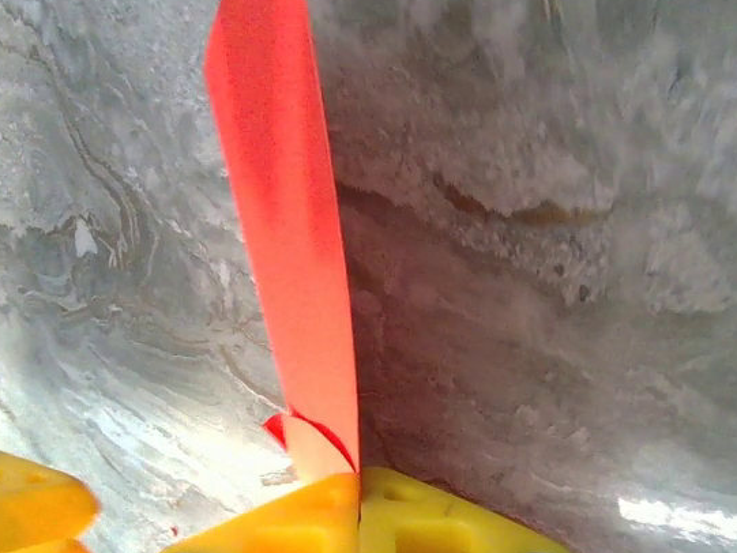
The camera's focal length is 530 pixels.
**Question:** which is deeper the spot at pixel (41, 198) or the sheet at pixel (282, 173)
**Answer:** The spot at pixel (41, 198)

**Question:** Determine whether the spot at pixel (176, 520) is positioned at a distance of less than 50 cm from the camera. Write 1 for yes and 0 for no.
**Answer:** 1

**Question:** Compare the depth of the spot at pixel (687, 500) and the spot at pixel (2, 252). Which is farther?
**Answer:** The spot at pixel (2, 252)

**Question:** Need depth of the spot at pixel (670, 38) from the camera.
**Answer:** 9.4 cm

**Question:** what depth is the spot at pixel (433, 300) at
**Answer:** 13.1 cm

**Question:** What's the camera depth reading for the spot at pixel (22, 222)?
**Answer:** 28.7 cm

